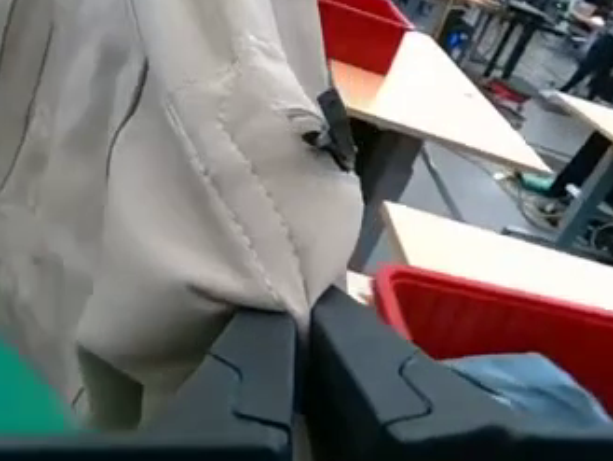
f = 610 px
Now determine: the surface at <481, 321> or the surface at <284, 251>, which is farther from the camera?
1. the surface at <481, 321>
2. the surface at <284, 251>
1.
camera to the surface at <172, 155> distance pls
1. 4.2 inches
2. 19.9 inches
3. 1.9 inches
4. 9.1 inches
1.
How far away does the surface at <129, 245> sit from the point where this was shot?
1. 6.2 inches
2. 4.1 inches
2.
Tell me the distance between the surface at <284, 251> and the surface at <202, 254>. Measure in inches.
0.5 inches
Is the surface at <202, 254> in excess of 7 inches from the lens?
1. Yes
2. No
2.
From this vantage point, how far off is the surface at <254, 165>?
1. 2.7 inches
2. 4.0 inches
2.
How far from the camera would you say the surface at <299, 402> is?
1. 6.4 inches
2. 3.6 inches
2.
